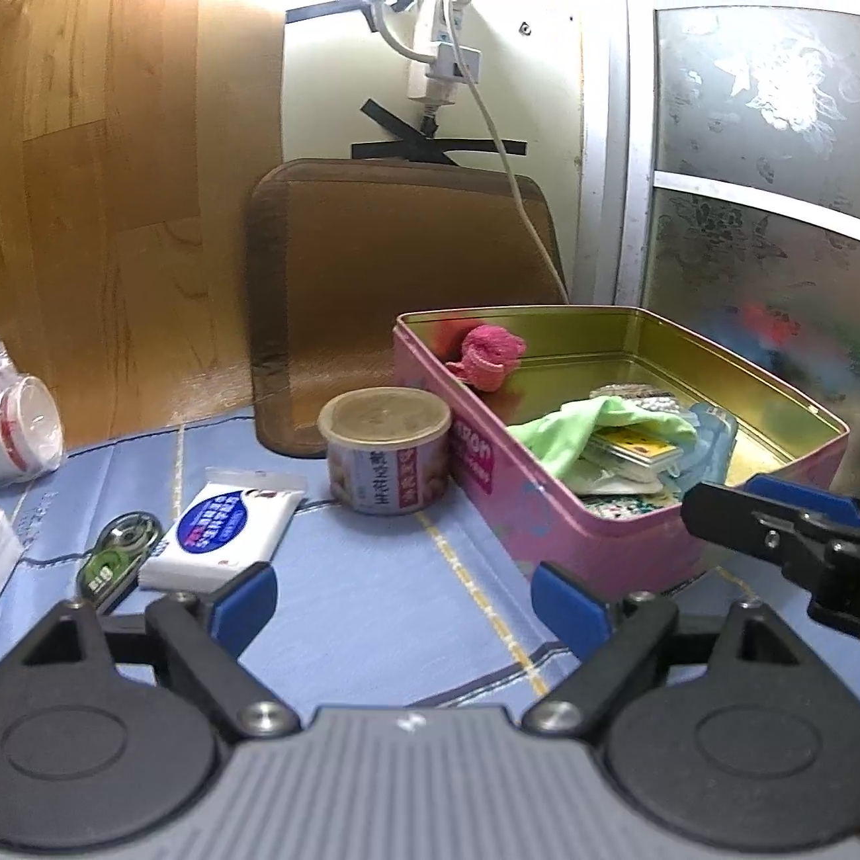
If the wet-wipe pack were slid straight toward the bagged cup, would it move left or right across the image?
left
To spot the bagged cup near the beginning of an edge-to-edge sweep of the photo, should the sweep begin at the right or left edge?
left
